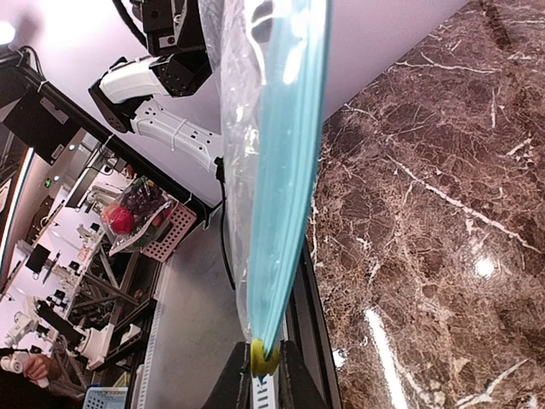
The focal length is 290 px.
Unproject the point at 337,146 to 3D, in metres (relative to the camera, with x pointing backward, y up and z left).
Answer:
(-0.552, 0.114, -0.143)

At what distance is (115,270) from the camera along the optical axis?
3.454 meters

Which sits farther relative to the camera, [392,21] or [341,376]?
[392,21]

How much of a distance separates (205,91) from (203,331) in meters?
0.521

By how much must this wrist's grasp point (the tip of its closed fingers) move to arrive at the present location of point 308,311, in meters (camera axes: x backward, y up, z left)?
(-0.269, -0.087, -0.057)

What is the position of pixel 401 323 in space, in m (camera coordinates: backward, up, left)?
(-0.258, -0.120, -0.139)

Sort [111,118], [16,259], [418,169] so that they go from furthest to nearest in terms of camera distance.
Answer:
[16,259] → [111,118] → [418,169]

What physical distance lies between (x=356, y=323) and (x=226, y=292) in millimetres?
291

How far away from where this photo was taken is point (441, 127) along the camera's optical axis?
0.365 meters

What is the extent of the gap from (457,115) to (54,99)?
2.926ft

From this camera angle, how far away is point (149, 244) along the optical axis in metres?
0.841

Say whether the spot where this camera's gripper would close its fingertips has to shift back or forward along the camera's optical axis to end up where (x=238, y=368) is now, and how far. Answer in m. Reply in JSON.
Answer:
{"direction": "back", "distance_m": 0.020}

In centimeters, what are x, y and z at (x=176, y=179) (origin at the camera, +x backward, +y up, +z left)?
(-78.7, 7.2, 24.4)

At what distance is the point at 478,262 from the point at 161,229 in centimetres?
80.0

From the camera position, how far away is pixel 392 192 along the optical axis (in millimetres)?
376

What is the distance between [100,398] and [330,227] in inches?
32.02

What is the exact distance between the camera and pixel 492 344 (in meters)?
0.175

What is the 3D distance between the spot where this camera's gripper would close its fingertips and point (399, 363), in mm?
215

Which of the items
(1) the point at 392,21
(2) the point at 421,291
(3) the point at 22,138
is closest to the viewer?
(2) the point at 421,291

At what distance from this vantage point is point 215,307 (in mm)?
527

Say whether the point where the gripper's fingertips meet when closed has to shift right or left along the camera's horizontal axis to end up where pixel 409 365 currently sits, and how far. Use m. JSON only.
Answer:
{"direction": "right", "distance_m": 0.136}

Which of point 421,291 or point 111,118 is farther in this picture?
point 111,118

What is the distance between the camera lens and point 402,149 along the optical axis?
0.408 meters

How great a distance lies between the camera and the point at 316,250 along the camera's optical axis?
0.424m

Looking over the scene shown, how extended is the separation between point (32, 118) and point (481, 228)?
3.576ft

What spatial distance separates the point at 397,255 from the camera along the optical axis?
0.314 metres

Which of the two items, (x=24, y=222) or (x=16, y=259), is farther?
(x=24, y=222)
